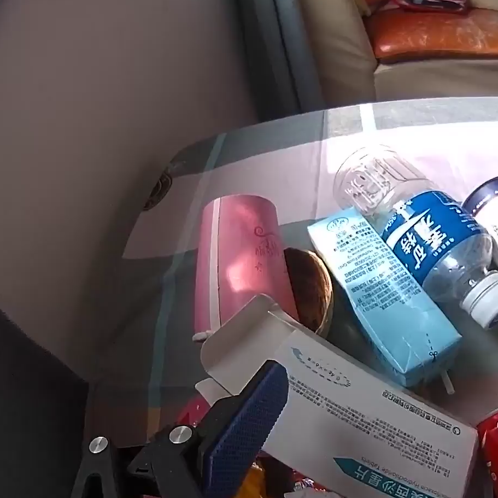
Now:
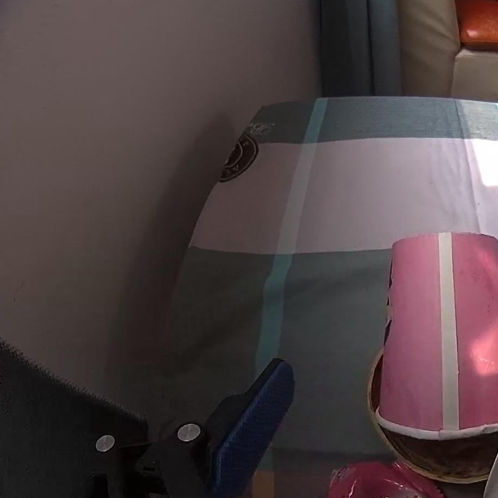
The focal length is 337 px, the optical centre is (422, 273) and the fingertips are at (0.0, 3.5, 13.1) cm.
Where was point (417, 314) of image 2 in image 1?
[202, 256]
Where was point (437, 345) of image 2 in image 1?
[207, 274]
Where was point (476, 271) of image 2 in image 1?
[234, 219]
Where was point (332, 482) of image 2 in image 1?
[187, 405]
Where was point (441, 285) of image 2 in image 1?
[211, 233]
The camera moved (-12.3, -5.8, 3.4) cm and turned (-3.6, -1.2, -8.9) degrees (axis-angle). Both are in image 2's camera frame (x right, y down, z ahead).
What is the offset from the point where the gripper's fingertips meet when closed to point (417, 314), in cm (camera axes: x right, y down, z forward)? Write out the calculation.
In image 1: (202, 256)
Lens distortion: too large to triangulate
Depth ~ 13.8 cm
Right of the camera = (x - centre x) * depth / focal length = (417 - 422) * 13.8 / 337 = -0.2 cm
Down from the camera = (y - centre y) * depth / focal length = (314 - 273) * 13.8 / 337 = 1.7 cm
From the fingertips = (right, down, depth) - fingertips = (-0.2, 1.7, 13.8) - (0.0, 3.5, 13.1) = (-0.2, -1.8, 0.7) cm
Would closing now pinch that exact spot? maybe
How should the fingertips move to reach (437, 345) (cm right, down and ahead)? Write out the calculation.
In image 1: (207, 274)
Lens distortion: too large to triangulate
Depth ~ 13.3 cm
Right of the camera = (x - centre x) * depth / focal length = (437 - 422) * 13.3 / 337 = 0.6 cm
Down from the camera = (y - centre y) * depth / focal length = (345 - 273) * 13.3 / 337 = 2.8 cm
From the fingertips = (right, down, depth) - fingertips = (0.6, 2.8, 13.3) - (0.0, 3.5, 13.1) = (0.6, -0.7, 0.2) cm
Would closing now pinch that exact spot? yes
